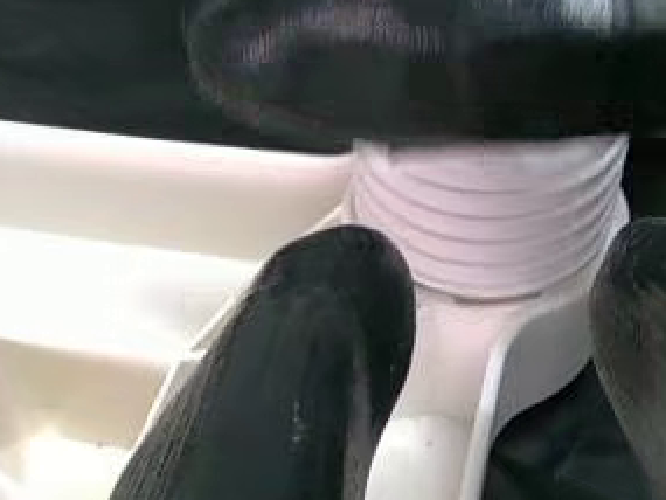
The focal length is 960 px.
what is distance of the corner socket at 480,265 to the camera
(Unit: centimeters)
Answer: ~17.8 cm
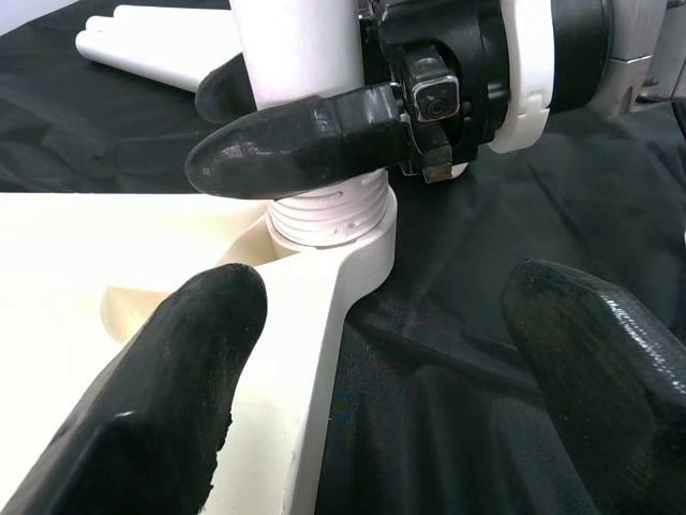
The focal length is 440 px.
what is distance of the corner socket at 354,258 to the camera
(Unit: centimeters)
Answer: ~18.4 cm
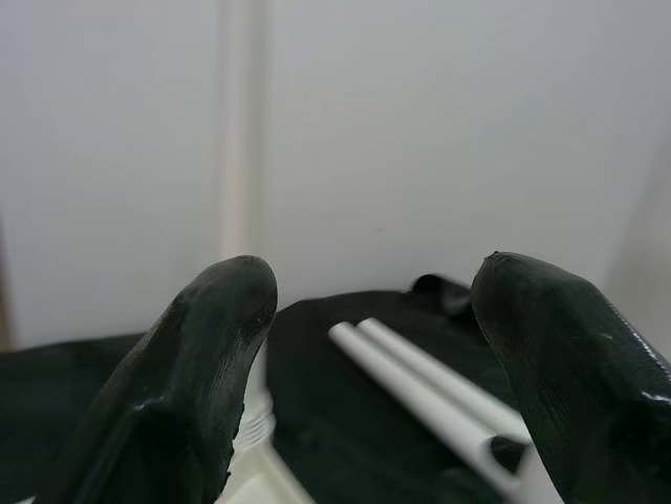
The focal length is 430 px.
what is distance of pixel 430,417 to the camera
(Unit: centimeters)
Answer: ~45.4 cm
